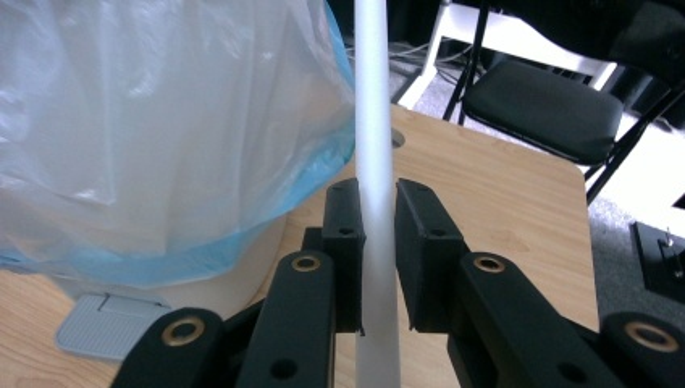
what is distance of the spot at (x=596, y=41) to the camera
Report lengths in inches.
Approx. 25.8 inches
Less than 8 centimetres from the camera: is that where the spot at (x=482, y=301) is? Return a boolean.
True
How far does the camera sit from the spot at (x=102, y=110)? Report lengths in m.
Approx. 0.105 metres
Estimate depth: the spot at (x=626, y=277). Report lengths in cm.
Approx. 110.2 centimetres
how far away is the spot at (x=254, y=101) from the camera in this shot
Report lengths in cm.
Approx. 14.2 centimetres
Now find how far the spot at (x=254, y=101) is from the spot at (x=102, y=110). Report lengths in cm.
Approx. 5.4 centimetres
